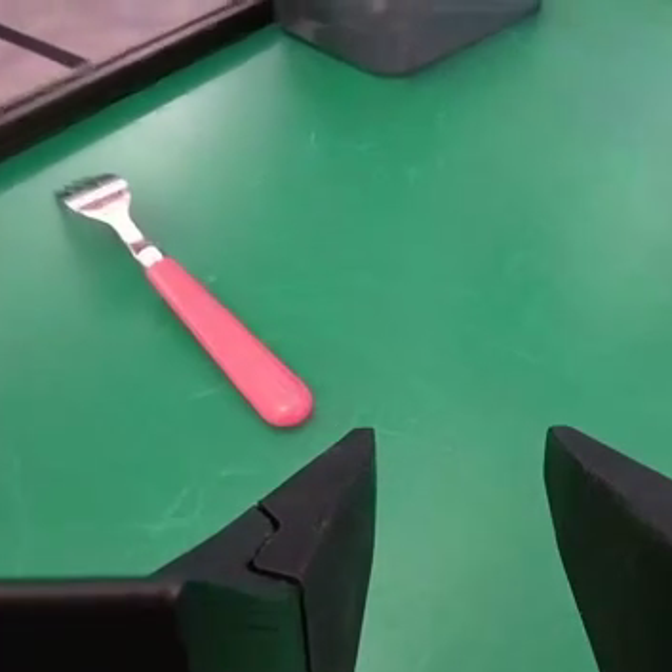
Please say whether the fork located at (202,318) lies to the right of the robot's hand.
no
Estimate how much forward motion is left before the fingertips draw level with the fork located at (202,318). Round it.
~14 cm
